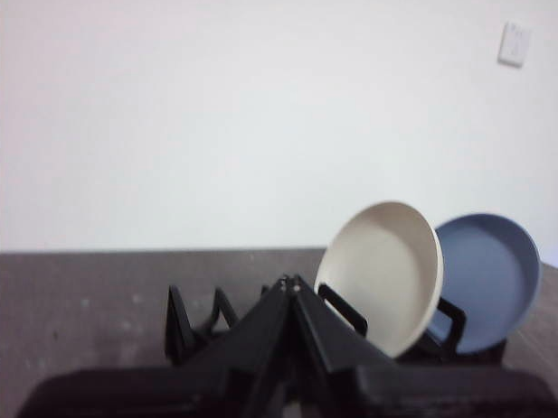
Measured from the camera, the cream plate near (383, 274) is 50.1cm away.
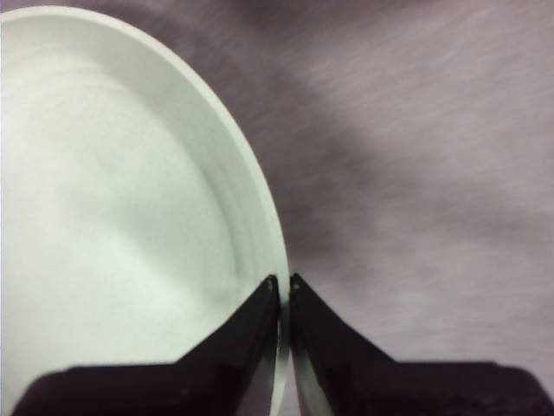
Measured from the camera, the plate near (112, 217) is 17.3cm away.
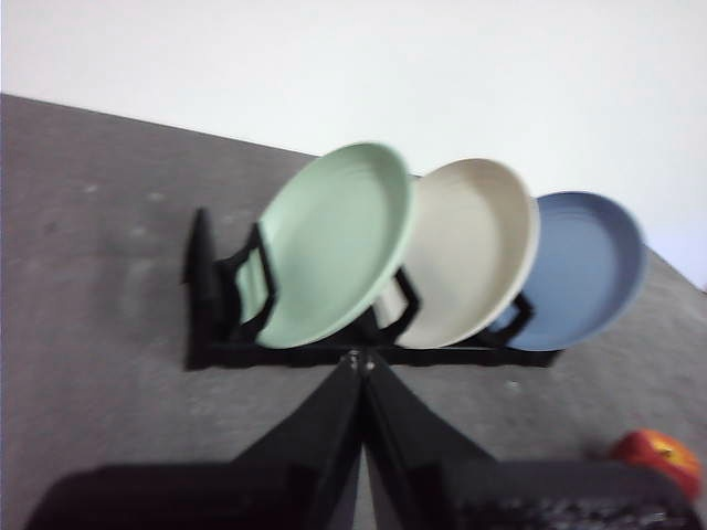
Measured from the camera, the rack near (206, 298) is 36.6cm away.
